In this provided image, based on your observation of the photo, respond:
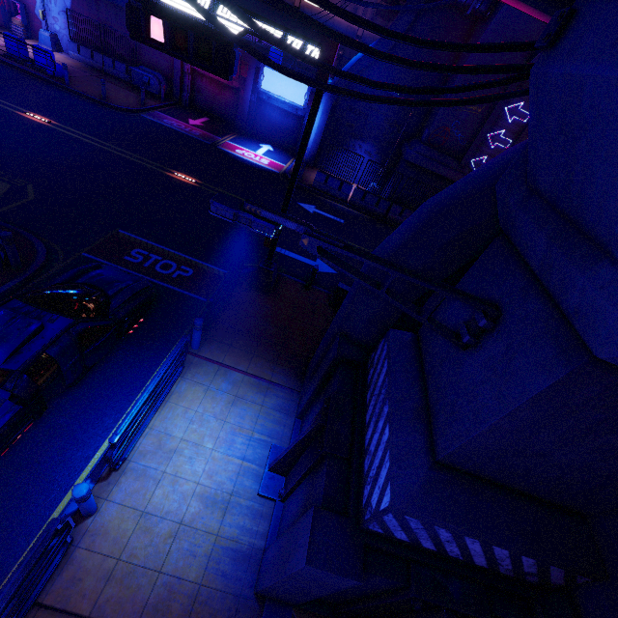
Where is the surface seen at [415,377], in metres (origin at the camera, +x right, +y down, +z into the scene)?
(1.54, 0.98, 4.46)

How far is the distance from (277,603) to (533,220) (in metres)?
6.91

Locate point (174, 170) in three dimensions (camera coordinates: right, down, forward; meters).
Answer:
(-6.92, -7.12, 15.88)

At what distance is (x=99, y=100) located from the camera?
738 inches

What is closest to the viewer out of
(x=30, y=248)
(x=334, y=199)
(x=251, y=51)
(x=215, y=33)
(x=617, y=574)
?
(x=617, y=574)

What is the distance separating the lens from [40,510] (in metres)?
5.34

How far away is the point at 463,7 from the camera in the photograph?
15312mm

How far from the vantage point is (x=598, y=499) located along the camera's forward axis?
10.9 feet

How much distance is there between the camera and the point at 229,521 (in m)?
5.93

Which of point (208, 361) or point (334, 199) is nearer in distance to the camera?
point (208, 361)

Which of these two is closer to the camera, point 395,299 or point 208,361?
point 395,299

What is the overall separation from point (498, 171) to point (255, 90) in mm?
23596

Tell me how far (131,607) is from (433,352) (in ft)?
19.7

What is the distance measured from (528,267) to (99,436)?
7966 millimetres

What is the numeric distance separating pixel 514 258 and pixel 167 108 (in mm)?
26602

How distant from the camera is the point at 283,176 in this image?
20.3 metres

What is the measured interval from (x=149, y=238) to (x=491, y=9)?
755 inches

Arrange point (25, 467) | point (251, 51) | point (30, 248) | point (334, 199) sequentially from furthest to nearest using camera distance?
point (334, 199)
point (30, 248)
point (25, 467)
point (251, 51)

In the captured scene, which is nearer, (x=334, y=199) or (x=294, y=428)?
(x=294, y=428)

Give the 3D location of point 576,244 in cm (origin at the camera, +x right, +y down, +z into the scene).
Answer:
(206, -49, 238)

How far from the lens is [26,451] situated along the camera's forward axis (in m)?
5.84

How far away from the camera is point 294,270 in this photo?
12977mm

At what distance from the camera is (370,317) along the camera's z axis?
6.04m
